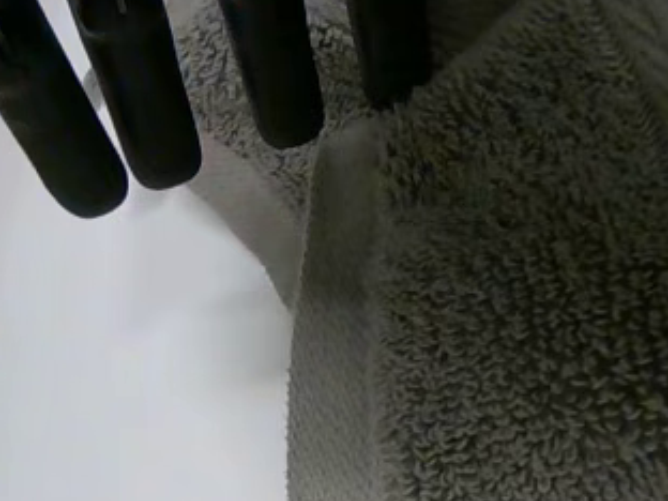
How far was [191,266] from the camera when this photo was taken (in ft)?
0.879

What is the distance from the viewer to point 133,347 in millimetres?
280

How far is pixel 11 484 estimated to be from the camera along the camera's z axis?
321mm

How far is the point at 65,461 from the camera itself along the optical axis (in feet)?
0.959

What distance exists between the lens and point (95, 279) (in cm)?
31.9

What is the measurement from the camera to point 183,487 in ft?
0.771

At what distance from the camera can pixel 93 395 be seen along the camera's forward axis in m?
0.292

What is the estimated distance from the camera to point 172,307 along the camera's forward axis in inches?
10.62

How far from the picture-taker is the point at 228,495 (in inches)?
8.56
